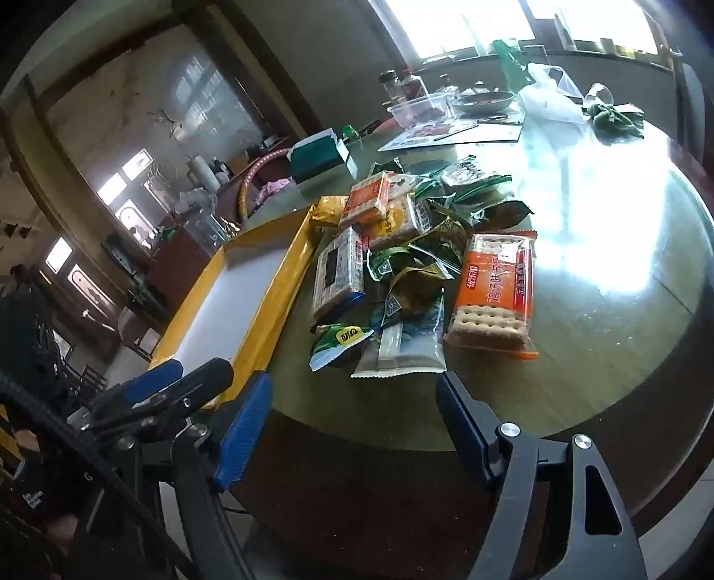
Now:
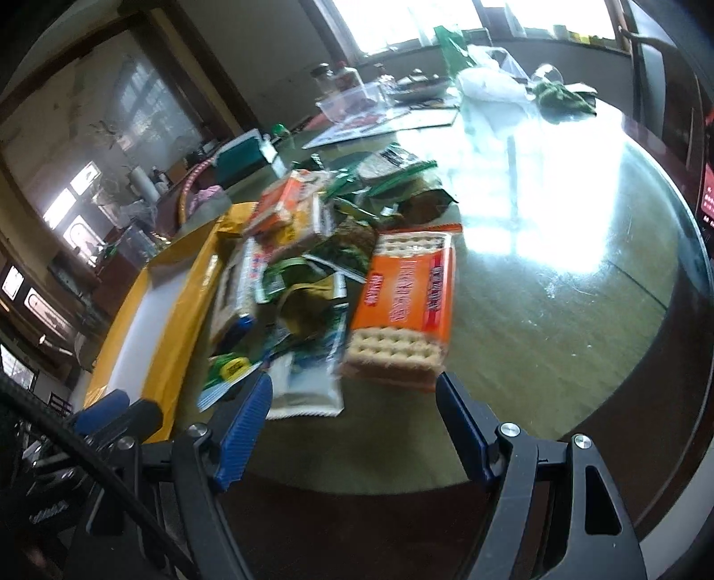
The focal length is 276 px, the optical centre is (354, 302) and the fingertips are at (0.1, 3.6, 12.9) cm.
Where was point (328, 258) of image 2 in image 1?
[429, 250]
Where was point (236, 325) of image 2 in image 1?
[345, 300]
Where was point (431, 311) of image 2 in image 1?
[519, 295]
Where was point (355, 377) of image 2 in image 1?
[458, 344]
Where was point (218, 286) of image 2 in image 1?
[315, 268]
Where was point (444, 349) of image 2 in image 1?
[529, 324]
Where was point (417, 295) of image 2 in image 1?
[507, 283]
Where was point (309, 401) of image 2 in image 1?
[416, 363]
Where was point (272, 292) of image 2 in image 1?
[383, 273]
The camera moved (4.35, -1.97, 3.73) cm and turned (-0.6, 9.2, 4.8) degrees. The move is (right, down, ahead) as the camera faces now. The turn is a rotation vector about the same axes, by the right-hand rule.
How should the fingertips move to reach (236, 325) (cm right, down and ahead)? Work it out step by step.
Same point in image 1: (345, 300)
Lens distortion: too large to triangulate
Depth by eye ≈ 19.2 cm
Right of the camera ≈ -8.8 cm
Down from the camera ≈ 1.7 cm
From the fingertips = (right, down, depth) - fingertips = (-8.8, 1.7, 19.2) - (0.1, 3.6, 12.9) = (-8.9, -1.9, 6.3) cm
Is that point where the fingertips would close? no
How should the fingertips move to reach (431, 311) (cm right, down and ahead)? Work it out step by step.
Same point in image 1: (519, 295)
Lens distortion: too large to triangulate
Depth by eye ≈ 14.8 cm
Right of the camera ≈ 4.3 cm
Down from the camera ≈ 0.5 cm
From the fingertips = (right, down, depth) - fingertips = (4.3, 0.5, 14.8) - (0.1, 3.6, 12.9) = (4.2, -3.1, 1.9) cm
Is that point where the fingertips would close? no
